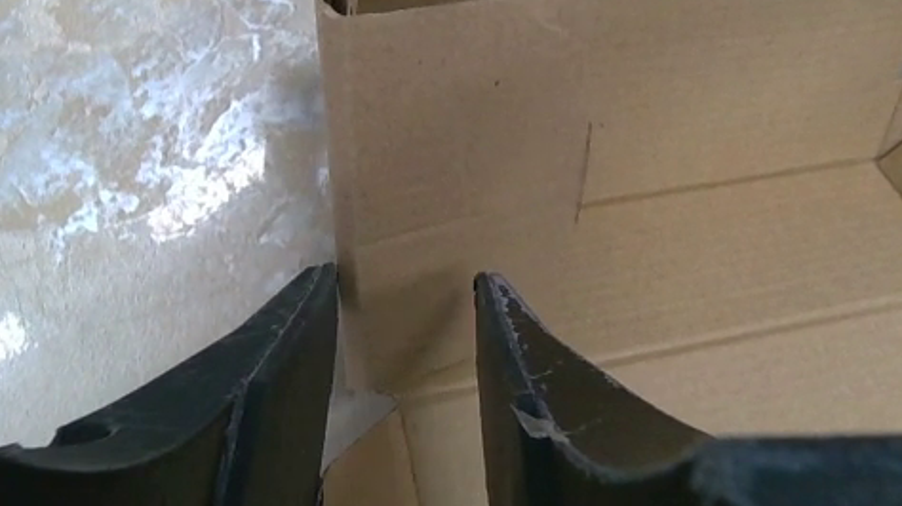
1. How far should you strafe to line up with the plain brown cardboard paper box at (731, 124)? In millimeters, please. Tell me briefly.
90 millimetres right.
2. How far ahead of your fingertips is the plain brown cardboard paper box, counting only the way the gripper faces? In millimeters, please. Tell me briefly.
68 millimetres in the pointing direction.
